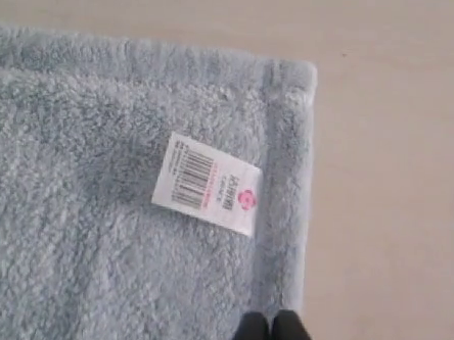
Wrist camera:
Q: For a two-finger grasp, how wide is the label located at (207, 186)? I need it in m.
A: 0.031 m
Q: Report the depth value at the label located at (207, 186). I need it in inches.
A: 8.3 in
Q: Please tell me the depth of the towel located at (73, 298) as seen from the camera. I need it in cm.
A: 19.5 cm
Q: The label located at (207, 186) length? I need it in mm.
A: 43 mm
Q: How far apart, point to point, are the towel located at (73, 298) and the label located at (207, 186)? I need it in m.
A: 0.068 m
